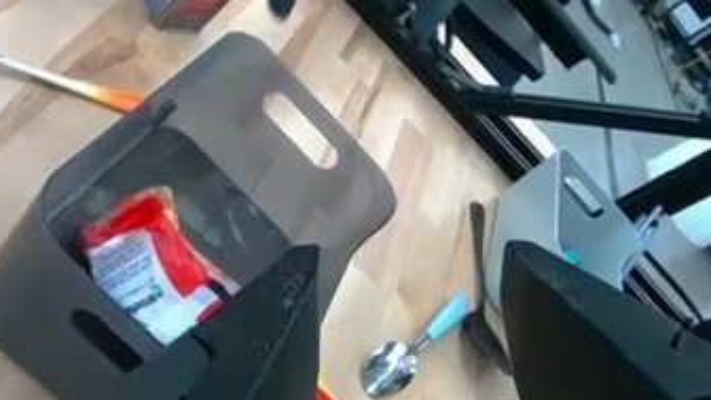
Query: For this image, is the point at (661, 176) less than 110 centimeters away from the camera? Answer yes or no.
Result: Yes.
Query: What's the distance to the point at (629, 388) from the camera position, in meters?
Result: 0.069 meters.
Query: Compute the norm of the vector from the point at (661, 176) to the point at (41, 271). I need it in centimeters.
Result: 67.0 centimeters.
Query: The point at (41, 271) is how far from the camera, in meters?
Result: 0.244 meters.
